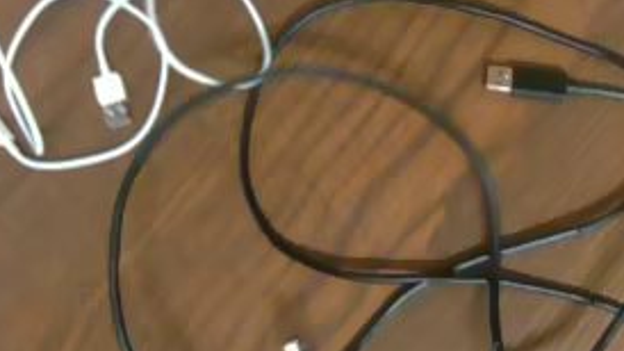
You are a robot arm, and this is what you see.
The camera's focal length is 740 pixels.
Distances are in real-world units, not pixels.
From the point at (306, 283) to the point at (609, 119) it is 171 millimetres.
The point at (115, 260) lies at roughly 389 millimetres from the camera.
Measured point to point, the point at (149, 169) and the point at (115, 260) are 50 millimetres apart.
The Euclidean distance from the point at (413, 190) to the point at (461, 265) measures 44 millimetres.
